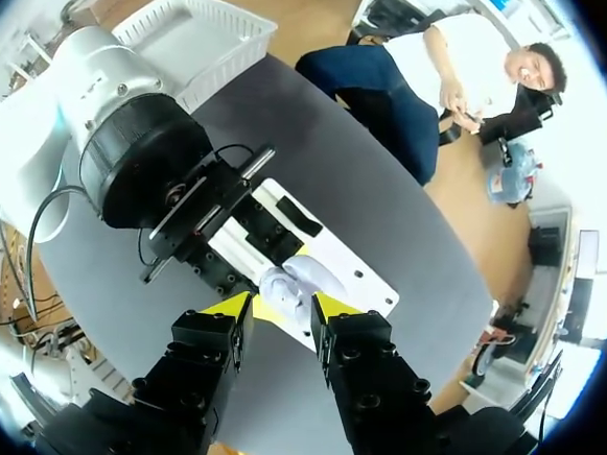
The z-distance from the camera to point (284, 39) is 1.13 m.
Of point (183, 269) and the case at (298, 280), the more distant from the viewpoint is point (183, 269).
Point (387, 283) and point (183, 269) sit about 0.33 m from each other.
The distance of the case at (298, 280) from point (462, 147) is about 1.87 m.
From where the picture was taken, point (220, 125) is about 0.31 m away.
